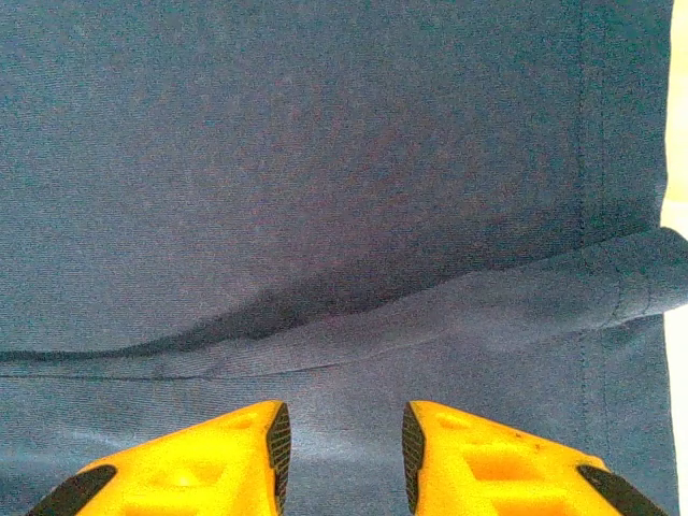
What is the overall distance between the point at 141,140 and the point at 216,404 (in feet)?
0.311

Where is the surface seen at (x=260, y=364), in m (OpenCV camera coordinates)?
(-0.029, 0.035, 0.146)

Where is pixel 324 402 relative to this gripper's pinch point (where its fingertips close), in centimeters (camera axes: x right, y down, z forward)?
(-0.8, 1.5, 5.7)

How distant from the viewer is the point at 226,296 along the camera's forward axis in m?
0.147

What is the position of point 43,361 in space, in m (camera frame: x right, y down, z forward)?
(-0.110, 0.036, 0.153)

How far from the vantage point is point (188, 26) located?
0.133 m

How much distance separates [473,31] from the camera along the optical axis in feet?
0.422

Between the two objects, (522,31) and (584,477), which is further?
(522,31)

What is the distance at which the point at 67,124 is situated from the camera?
14.0 cm

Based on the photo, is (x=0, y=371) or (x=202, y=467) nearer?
(x=202, y=467)

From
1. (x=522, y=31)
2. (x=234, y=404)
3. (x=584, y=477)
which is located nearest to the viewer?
(x=584, y=477)

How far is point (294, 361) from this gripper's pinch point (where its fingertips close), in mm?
55

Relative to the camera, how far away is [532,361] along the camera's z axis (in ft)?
0.473

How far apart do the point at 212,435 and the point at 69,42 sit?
13.7 centimetres

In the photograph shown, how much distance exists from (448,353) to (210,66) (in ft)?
0.405

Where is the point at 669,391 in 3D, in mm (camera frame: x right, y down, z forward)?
(111, 44, 143)

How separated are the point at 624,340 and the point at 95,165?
18.8 centimetres

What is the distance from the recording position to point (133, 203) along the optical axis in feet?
0.470

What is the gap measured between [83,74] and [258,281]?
89 mm

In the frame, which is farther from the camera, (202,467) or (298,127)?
(298,127)

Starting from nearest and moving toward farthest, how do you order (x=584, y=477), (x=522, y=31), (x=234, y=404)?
(x=584, y=477), (x=522, y=31), (x=234, y=404)

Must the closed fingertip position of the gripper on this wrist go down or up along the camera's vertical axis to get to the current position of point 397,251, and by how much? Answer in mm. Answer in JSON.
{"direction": "up", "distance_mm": 39}

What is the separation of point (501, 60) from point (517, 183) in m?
0.038

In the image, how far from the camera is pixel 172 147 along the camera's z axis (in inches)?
5.50

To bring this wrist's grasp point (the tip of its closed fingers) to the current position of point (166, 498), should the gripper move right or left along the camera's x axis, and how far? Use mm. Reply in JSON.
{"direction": "left", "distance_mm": 25}

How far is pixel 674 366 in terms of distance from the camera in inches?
5.59

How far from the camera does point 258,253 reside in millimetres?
144
